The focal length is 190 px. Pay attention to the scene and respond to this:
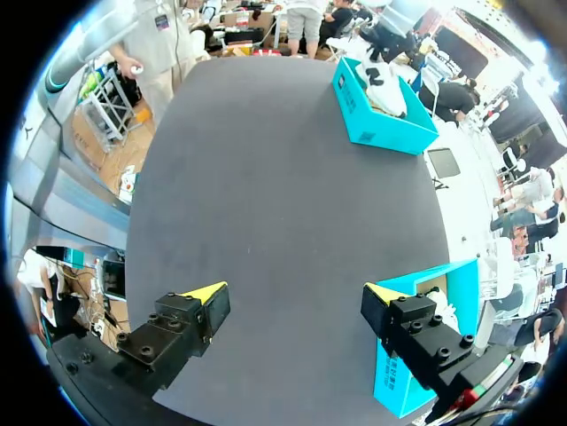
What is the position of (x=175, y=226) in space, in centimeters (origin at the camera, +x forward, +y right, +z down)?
(37.8, -28.7, 2.0)

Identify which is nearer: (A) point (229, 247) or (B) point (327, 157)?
(A) point (229, 247)

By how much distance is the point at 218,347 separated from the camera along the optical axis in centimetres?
31.5

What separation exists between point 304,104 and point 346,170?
0.289 metres

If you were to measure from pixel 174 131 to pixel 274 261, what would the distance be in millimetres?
501

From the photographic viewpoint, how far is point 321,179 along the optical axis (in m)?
0.471

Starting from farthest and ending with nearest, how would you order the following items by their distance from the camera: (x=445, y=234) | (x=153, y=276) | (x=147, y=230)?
(x=445, y=234), (x=147, y=230), (x=153, y=276)

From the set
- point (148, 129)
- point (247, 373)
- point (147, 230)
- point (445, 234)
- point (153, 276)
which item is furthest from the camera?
point (148, 129)

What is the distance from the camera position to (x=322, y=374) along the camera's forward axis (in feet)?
1.074

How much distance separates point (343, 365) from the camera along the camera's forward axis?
13.38 inches

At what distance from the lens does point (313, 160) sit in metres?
0.486

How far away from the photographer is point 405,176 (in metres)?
0.529

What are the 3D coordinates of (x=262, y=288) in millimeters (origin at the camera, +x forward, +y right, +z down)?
(373, -72, 150)

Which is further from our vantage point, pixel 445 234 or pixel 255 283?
pixel 445 234

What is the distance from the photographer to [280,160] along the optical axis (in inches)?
18.50

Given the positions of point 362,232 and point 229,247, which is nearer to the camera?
point 229,247

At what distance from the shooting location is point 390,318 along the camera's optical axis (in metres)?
0.074

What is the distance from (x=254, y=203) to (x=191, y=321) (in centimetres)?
37.2

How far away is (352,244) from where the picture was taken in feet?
1.421

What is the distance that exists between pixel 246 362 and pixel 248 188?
41.1 cm

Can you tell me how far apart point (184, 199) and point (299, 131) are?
0.368 m

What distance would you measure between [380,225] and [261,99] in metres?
0.547

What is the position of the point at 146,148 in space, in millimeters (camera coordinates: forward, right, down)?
(1212, -1377, -641)
